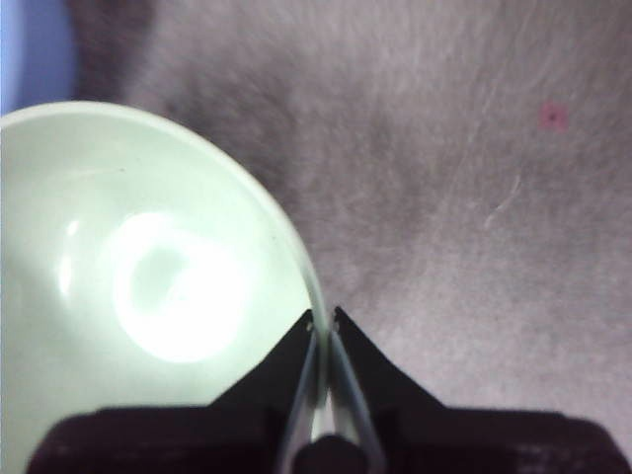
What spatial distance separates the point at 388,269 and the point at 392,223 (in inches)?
0.76

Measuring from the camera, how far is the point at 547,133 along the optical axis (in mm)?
170

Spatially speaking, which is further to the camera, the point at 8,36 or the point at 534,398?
the point at 534,398

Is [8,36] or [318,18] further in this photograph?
[318,18]

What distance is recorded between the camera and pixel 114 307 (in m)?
0.168

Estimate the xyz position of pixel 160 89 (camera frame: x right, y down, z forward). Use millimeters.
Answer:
(-75, -67, 206)

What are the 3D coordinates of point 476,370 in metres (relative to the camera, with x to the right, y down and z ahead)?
(0.062, 0.055, 0.182)

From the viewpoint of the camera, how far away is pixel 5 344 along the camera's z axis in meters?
0.148

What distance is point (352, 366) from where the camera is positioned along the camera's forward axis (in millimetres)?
95

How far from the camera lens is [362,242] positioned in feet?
0.620

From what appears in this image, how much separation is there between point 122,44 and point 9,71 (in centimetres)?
6.4

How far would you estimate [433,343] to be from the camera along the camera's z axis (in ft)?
0.608

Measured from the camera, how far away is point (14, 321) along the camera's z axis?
0.151m

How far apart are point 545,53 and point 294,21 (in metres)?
0.100

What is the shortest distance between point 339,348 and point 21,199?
0.113 metres

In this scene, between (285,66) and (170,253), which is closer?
(170,253)

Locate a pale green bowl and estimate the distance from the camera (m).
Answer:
(139, 286), 0.169 m

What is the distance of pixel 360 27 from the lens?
18.2cm
